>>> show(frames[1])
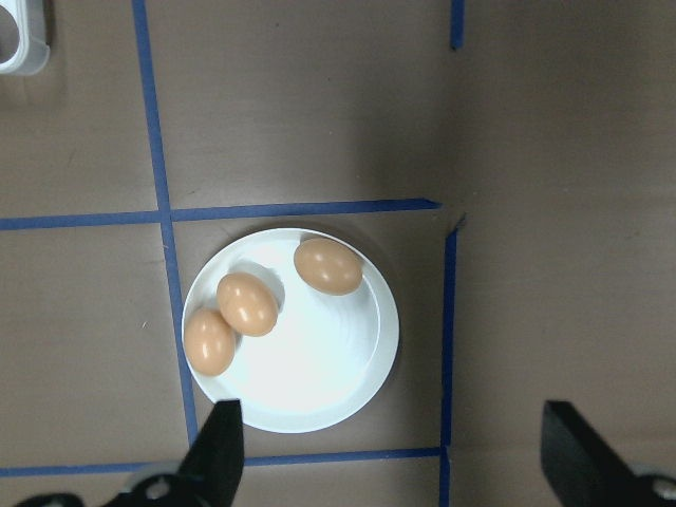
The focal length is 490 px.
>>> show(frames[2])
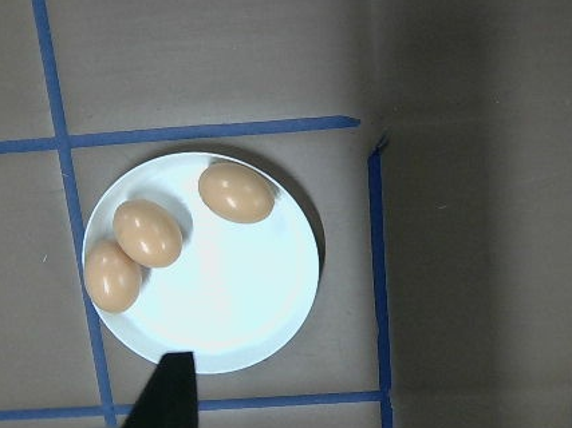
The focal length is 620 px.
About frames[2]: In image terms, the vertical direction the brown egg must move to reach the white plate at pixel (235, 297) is down.
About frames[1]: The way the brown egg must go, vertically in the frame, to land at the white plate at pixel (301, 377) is down.
